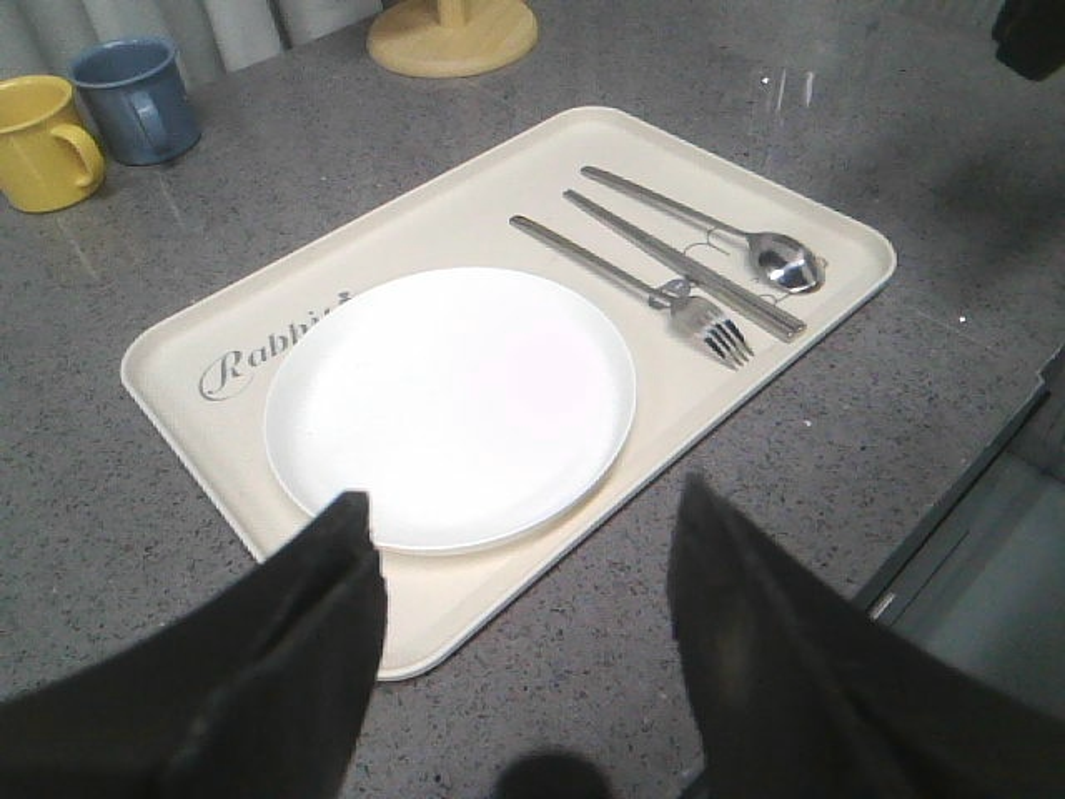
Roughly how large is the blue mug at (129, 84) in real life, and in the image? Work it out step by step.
Physical size ≈ 9.2 cm
Opposite edges: (117, 40), (152, 162)
Size in the image = √((152 − 117)² + (162 − 40)²) = 127 px
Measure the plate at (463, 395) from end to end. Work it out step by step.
Physical size ≈ 17.9 cm
Opposite edges: (267, 410), (633, 410)
Size in the image = 633 − 267 = 366 px
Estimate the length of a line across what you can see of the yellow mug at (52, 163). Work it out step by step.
Physical size ≈ 9.0 cm
Opposite edges: (52, 77), (52, 210)
Size in the image = 210 − 77 = 133 px
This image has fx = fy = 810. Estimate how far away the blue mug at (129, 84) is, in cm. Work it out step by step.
Distance = focal length × physical size ÷ size in the image = 810 × 9.2 ÷ 127 = 58.7 cm
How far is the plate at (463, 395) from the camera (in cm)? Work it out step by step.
Distance = focal length × physical size ÷ size in the image = 810 × 17.9 ÷ 366 = 39.6 cm
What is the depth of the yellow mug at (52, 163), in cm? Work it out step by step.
Distance = focal length × physical size ÷ size in the image = 810 × 9.0 ÷ 133 = 54.8 cm
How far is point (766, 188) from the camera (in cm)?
52.2
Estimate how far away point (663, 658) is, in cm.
32.3
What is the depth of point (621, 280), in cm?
47.8
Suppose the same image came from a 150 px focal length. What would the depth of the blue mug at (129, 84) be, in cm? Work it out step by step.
Distance = focal length × physical size ÷ size in the image = 150 × 9.2 ÷ 127 = 10.9 cm
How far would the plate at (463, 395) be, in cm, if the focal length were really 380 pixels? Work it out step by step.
Distance = focal length × physical size ÷ size in the image = 380 × 17.9 ÷ 366 = 18.6 cm
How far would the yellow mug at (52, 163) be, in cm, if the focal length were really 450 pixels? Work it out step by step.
Distance = focal length × physical size ÷ size in the image = 450 × 9.0 ÷ 133 = 30.5 cm
